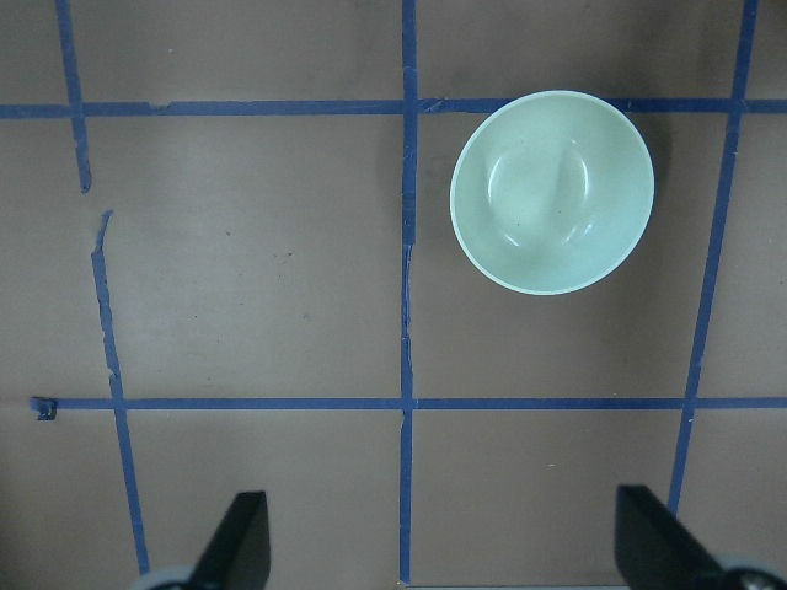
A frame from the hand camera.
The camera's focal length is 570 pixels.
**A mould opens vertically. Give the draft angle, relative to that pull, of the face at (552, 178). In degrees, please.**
86°

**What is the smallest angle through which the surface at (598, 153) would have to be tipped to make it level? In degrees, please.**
60°

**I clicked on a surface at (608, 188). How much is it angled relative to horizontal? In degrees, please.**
62°

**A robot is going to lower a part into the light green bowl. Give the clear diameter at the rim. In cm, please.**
12.6 cm

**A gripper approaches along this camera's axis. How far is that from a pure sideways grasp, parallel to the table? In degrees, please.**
73°

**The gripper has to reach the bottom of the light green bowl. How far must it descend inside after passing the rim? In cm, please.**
5.3 cm

